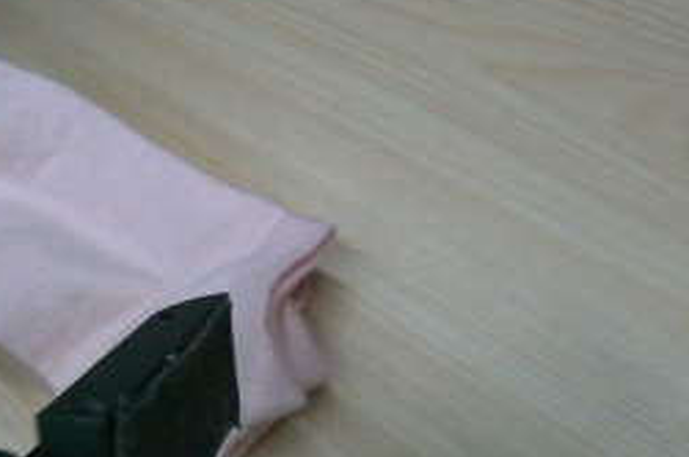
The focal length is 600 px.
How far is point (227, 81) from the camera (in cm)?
23.9
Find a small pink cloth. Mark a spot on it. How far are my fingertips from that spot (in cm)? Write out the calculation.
Where the fingertips would meet: pixel (462, 323), depth ≈ 11.2 cm
Small pink cloth: pixel (48, 216), depth ≈ 19.7 cm
Forward = object depth − fingertip depth = 19.7 − 11.2 = 8.5 cm
Right of the fingertips ≈ -13.0 cm
Down from the fingertips ≈ -3.1 cm
Total distance = √(forward² + right² + down²) = √(8.5² + (-13.0)² + (-3.1)²) = 15.8 cm
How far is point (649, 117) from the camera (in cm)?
21.2
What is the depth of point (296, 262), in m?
0.17
